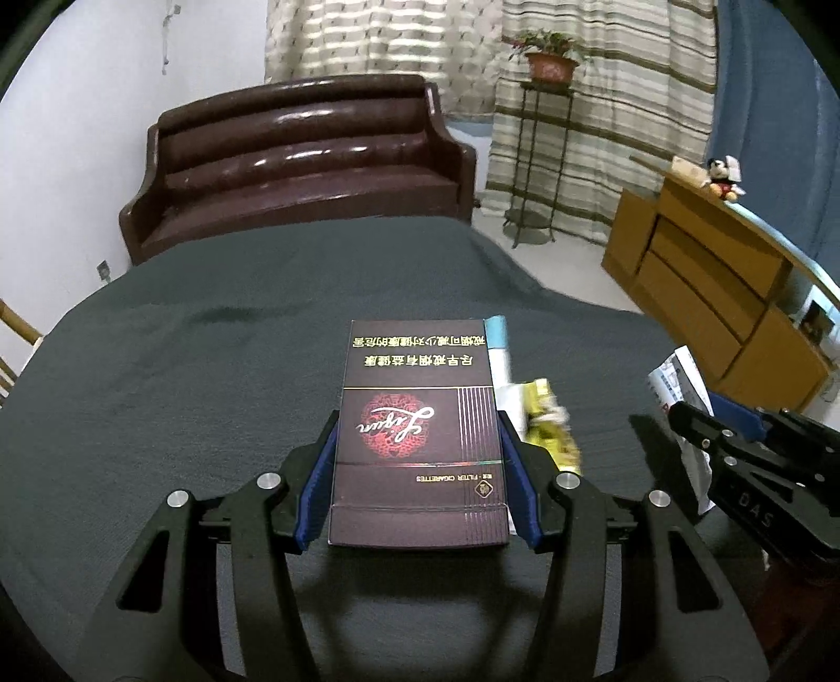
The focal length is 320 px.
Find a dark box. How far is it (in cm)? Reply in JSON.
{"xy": [418, 479], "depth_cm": 9.3}
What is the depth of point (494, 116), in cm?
173.0
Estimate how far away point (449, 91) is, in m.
1.67
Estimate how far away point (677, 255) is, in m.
1.00
